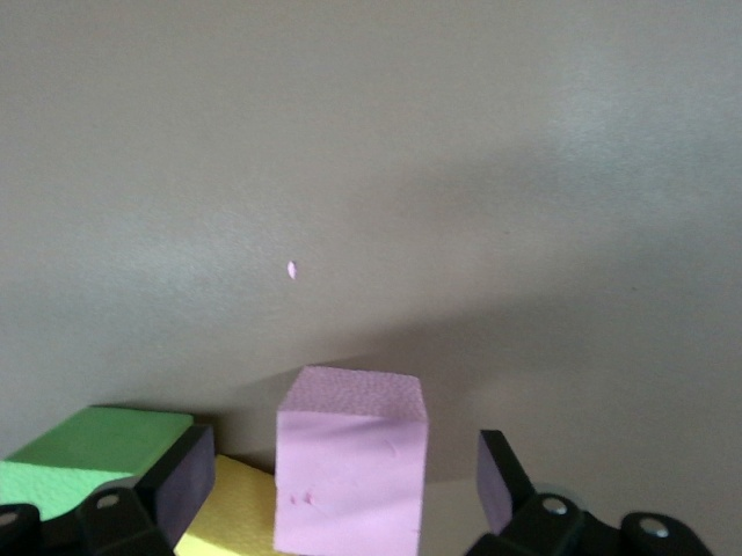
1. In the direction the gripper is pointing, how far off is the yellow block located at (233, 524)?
about 3.8 centimetres
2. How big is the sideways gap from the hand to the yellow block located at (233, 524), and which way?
left 5.5 centimetres
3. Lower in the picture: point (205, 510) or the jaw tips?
point (205, 510)
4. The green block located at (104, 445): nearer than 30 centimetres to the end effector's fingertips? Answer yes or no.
yes
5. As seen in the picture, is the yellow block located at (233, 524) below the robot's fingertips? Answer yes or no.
yes
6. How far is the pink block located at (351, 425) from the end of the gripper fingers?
about 1.6 centimetres
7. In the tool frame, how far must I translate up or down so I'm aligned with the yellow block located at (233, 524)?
down 5.3 centimetres
